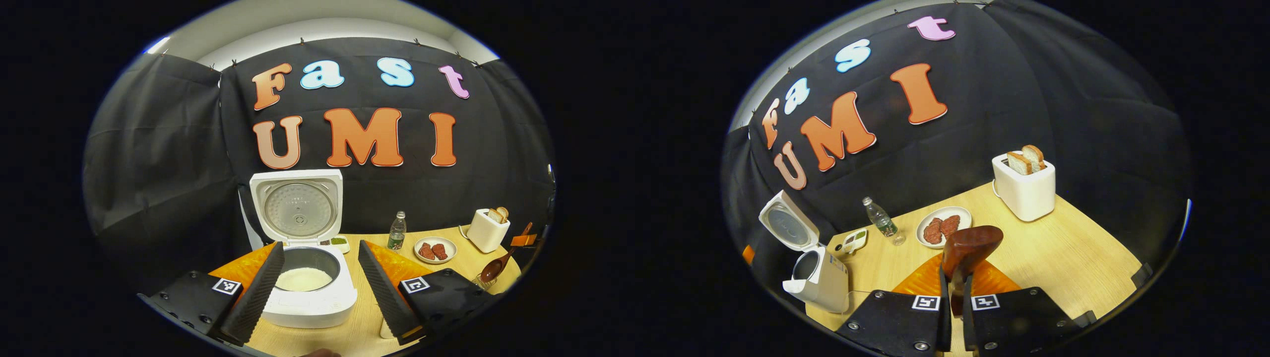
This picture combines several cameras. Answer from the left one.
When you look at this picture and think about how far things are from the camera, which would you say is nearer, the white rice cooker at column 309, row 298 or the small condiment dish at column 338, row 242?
the white rice cooker
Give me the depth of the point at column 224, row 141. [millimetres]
roughly 924 mm
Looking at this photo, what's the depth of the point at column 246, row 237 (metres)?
roughly 1.066 m
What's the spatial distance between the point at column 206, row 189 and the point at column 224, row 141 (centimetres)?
roughly 41.4 cm
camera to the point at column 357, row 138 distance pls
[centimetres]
roughly 68.4 cm
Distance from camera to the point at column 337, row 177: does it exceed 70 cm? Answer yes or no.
no
